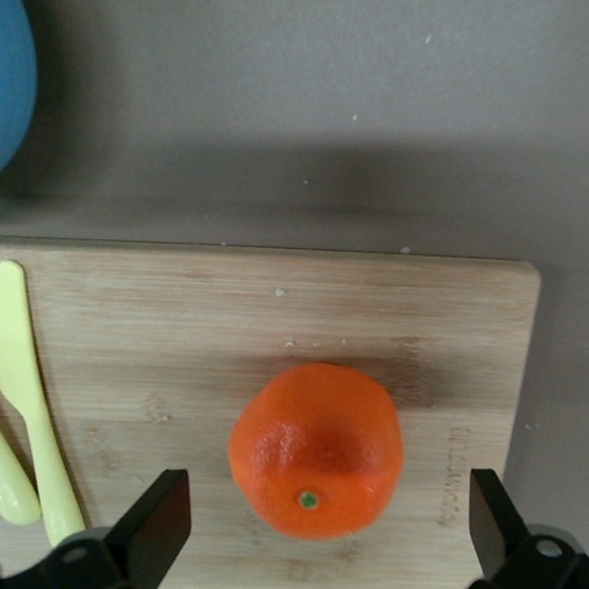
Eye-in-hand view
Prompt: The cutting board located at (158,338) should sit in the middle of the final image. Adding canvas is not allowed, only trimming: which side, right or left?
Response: right

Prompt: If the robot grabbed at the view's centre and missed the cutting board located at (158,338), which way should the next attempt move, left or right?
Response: left

